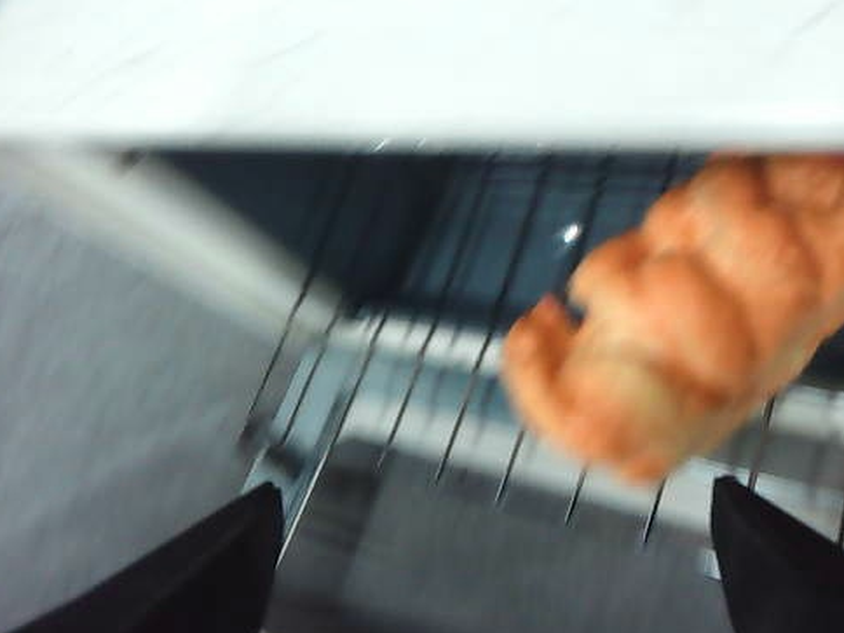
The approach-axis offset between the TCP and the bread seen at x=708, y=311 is 0.06 m.
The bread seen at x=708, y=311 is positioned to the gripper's right.
